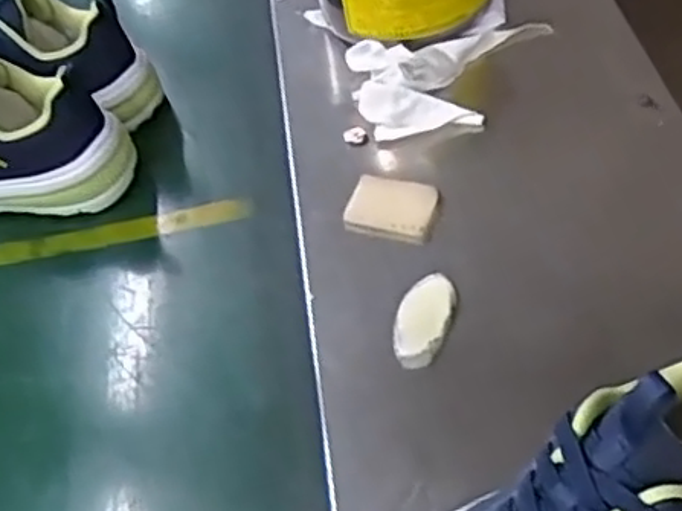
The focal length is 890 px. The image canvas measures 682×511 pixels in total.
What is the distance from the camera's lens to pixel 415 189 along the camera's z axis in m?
0.56

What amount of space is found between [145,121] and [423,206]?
255 mm

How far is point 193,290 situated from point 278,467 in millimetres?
135

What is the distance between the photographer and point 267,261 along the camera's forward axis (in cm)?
58.0

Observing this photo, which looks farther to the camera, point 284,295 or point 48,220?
point 48,220

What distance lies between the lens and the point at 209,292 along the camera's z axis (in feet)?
1.88

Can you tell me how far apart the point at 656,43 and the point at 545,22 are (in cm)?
109.1

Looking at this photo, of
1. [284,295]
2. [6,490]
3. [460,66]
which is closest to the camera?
[6,490]

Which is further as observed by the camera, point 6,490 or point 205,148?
point 205,148

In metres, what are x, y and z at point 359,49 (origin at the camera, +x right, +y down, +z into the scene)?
(0.014, -0.151, 0.641)

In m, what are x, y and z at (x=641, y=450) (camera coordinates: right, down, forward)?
(0.113, 0.073, 0.329)

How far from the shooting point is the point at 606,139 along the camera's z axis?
0.58 meters

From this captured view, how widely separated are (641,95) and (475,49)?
0.411ft

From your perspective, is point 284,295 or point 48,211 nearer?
point 284,295

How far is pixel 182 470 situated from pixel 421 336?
151 mm

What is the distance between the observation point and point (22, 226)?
0.63 metres

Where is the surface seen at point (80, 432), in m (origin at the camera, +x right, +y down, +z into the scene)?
(-0.148, 0.100, 0.522)

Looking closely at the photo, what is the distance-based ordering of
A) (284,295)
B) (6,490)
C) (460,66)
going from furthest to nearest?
(460,66)
(284,295)
(6,490)

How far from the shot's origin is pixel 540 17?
65.7 cm

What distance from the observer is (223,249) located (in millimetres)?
594

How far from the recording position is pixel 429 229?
0.54 m

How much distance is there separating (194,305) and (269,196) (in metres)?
0.10

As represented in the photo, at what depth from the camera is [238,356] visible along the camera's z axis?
0.54m
